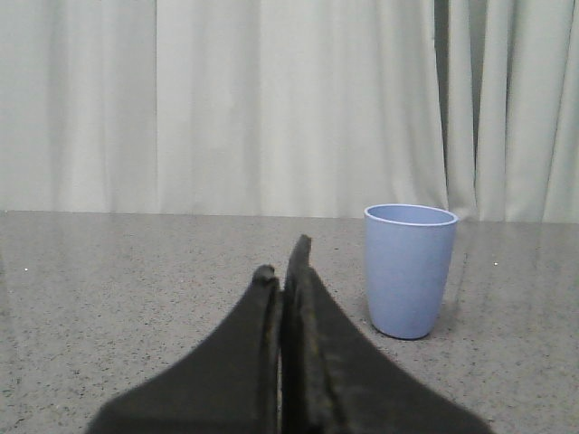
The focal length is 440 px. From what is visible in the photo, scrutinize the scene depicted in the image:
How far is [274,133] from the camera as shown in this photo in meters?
0.779

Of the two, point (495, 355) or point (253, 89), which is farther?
point (253, 89)

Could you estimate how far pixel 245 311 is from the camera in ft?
0.295

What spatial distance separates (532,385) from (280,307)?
0.991 ft

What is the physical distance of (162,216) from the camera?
2.587ft

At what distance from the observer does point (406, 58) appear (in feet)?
2.458

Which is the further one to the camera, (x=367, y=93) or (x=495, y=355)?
(x=367, y=93)

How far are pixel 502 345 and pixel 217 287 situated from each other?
0.931 ft

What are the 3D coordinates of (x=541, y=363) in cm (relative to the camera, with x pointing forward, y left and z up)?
(35.4, -19.9, -13.2)

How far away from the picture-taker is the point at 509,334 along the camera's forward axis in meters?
0.399

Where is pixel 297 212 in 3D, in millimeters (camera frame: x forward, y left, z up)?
(813, -13, -28)

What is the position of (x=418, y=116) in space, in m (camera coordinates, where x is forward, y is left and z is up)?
(0.770, -0.222, 0.140)

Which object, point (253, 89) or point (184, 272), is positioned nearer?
point (184, 272)

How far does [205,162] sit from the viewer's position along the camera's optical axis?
78.4cm

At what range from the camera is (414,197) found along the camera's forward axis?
2.665 ft

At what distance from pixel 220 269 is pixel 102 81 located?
41.9 centimetres

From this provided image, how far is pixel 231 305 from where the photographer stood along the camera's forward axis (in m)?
0.444

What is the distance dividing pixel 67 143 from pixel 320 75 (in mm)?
454

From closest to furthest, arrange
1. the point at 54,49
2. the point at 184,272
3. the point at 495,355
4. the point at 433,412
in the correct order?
the point at 433,412, the point at 495,355, the point at 184,272, the point at 54,49

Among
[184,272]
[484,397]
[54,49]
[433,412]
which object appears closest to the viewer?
[433,412]

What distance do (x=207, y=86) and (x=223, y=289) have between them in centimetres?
40.5

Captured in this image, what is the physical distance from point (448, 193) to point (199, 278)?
50.0 centimetres

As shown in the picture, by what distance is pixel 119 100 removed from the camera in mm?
756
